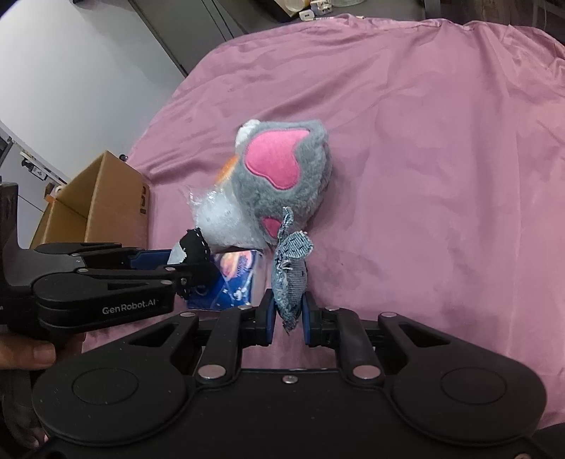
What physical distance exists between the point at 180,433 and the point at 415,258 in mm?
179

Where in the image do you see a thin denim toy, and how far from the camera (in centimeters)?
(290,272), 12.7 centimeters

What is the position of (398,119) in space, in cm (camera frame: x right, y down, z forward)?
(11.4, -11.9, 24.0)

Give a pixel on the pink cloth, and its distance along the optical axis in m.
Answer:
(424,141), 0.216 m

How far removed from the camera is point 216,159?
315mm

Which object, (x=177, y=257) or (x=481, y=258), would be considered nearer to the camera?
(x=481, y=258)

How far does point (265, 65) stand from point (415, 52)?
0.237m

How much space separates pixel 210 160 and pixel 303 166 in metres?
0.180

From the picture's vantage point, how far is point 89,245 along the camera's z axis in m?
0.185

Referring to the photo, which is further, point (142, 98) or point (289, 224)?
point (142, 98)

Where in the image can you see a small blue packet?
[233, 279]

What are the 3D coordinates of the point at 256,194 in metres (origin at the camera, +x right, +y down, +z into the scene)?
(-0.024, -0.028, 0.190)

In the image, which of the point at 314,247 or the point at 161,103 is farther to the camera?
the point at 161,103

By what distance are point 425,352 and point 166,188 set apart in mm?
362

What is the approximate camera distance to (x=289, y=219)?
0.140 meters

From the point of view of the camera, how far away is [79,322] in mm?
94

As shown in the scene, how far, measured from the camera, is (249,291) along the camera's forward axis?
0.206 metres

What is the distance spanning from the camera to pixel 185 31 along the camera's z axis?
1037 mm

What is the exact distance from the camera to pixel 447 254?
16.4 cm

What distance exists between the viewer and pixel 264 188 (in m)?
0.187
